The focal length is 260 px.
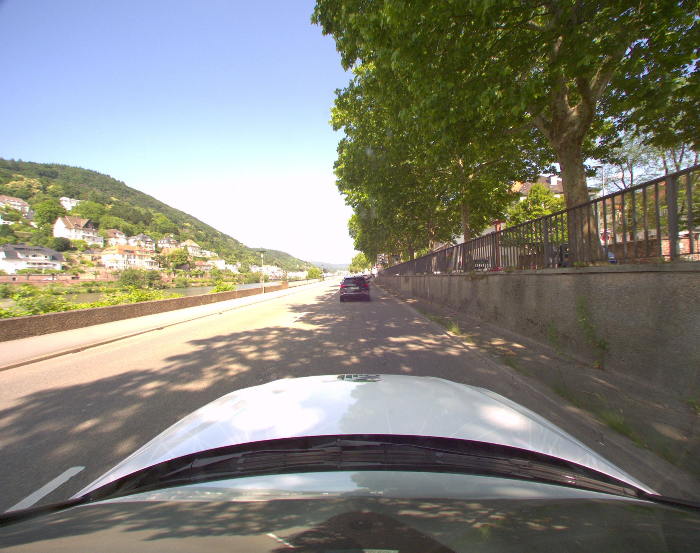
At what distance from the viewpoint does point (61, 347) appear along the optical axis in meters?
6.38

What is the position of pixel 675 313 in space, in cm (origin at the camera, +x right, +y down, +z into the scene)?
(345, 41, 283)

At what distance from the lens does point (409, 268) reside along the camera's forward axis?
1896 cm

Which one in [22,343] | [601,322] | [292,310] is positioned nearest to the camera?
[601,322]

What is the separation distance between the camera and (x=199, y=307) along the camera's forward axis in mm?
15202

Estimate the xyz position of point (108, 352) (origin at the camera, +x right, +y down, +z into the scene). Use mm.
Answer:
(-5655, 1755, 6024)

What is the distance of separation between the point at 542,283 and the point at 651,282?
184 centimetres

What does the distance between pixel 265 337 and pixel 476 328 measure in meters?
5.38

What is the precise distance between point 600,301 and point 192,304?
57.2 ft

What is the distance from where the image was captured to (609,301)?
358 centimetres

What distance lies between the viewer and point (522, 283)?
5496 mm

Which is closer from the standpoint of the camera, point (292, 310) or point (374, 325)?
point (374, 325)

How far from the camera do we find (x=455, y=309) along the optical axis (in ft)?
30.9

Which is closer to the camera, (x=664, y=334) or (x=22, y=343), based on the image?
(x=664, y=334)

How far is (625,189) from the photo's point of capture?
3410mm

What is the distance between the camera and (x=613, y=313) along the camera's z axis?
11.5 ft

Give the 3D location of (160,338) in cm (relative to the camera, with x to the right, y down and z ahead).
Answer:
(-536, 173, 723)

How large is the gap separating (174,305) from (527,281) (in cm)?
1568

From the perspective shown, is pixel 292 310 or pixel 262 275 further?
pixel 262 275

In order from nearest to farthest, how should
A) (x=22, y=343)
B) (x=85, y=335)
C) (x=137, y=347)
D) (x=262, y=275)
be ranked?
(x=137, y=347)
(x=22, y=343)
(x=85, y=335)
(x=262, y=275)

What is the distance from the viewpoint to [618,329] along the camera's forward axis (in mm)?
3476

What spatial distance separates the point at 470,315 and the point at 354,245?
3750 centimetres

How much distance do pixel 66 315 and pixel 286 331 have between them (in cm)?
786
